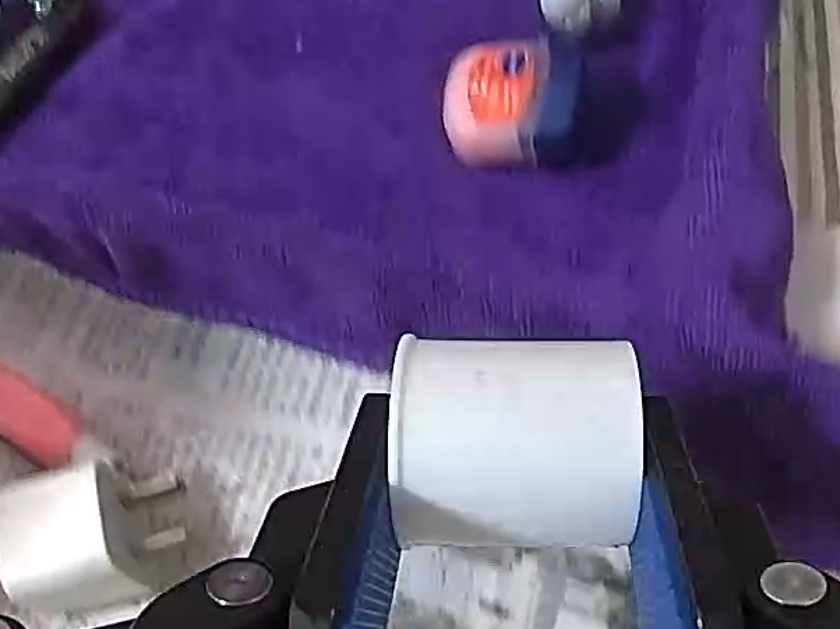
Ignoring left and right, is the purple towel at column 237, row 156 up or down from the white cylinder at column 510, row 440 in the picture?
up
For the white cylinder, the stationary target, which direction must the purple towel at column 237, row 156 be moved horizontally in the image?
right
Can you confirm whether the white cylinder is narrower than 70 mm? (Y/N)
Y
